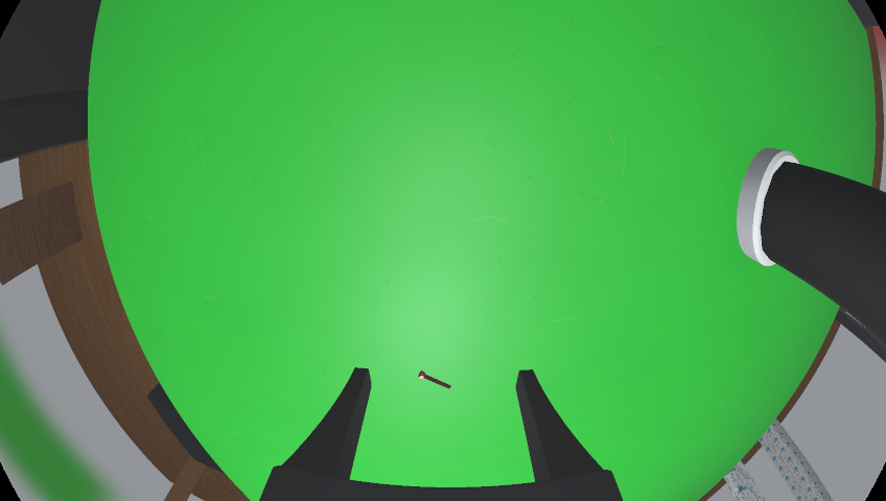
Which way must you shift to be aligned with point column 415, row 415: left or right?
left
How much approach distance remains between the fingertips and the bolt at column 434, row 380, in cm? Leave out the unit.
3.4
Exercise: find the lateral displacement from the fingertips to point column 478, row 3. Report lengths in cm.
right: 1.6
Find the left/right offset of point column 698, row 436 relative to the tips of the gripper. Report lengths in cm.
right: 33.1
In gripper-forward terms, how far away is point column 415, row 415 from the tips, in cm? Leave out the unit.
3.8
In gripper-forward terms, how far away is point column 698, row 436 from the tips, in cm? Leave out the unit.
3.4
